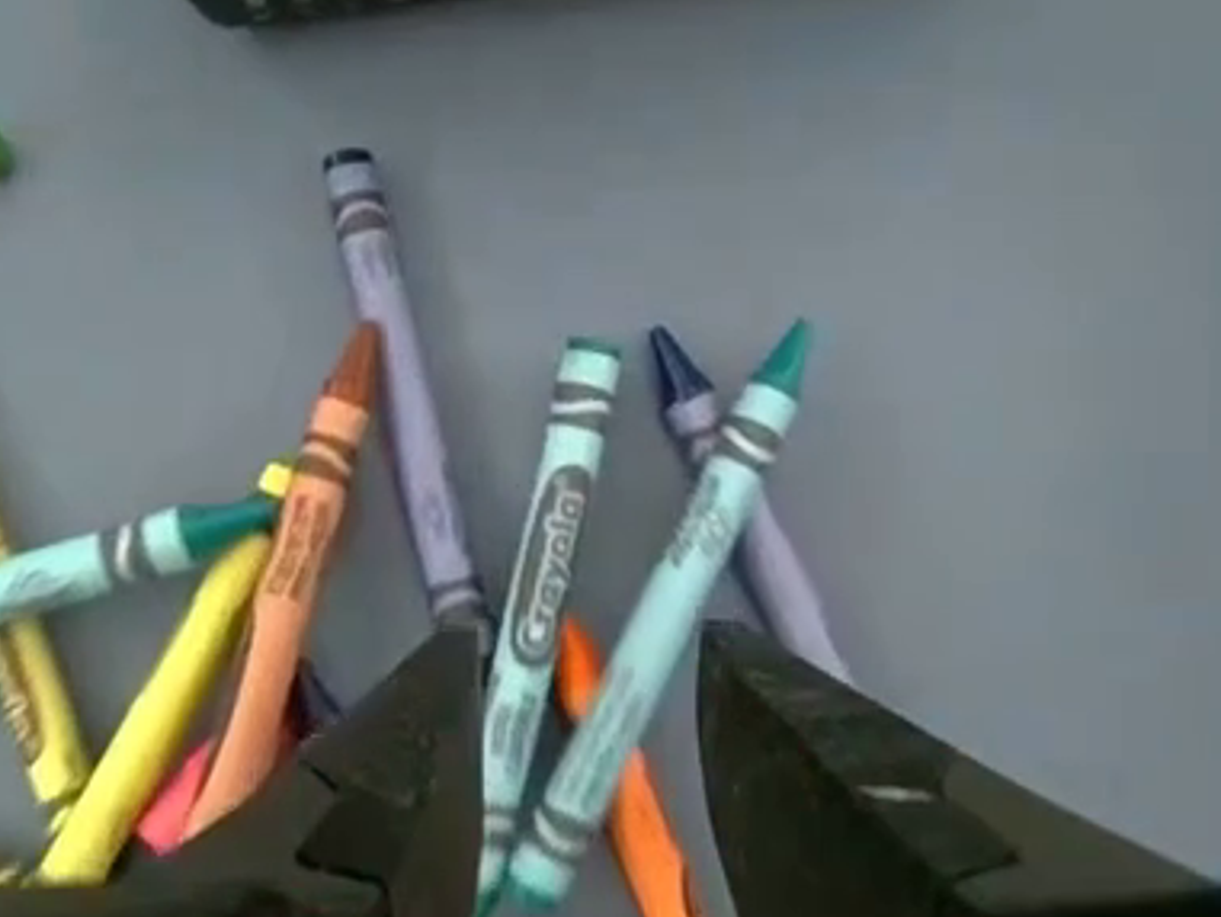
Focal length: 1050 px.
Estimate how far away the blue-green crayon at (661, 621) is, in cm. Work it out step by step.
Physical size ≈ 9.4 cm
Edge pixels: (526, 904), (805, 323)
Size in pixels = √((805 − 526)² + (904 − 323)²) = 645 px
Depth = focal length × physical size / size in pixels = 1050 × 9.4 / 645 = 15.3 cm
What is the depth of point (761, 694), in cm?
8.6
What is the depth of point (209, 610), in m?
0.148
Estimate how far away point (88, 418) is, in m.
0.161
